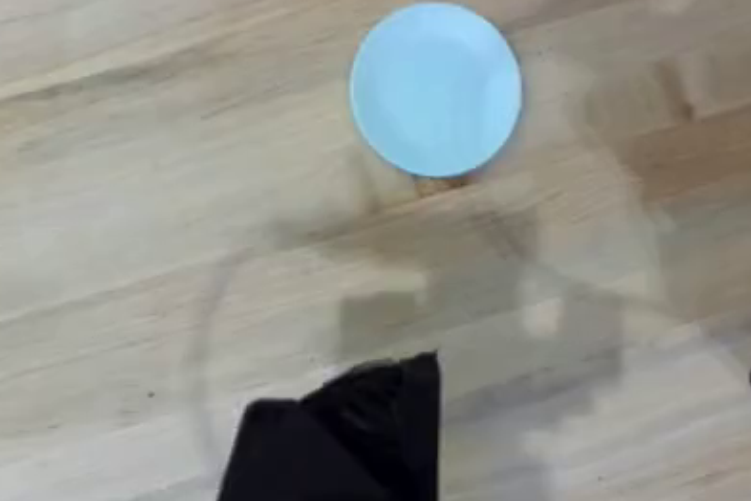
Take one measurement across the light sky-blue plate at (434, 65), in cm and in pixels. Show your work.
Real size ≈ 11.4 cm
Edges: (350, 89), (520, 89)
Size in the image = 520 − 350 = 170 px
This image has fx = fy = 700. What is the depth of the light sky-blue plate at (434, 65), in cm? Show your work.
Distance = focal length × real size / size in the image = 700 × 11.4 / 170 = 46.9 cm
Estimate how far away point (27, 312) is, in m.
0.46
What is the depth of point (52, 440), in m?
0.47
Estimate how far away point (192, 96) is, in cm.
46.2
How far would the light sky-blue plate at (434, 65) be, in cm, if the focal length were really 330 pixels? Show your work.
Distance = focal length × real size / size in the image = 330 × 11.4 / 170 = 22.1 cm
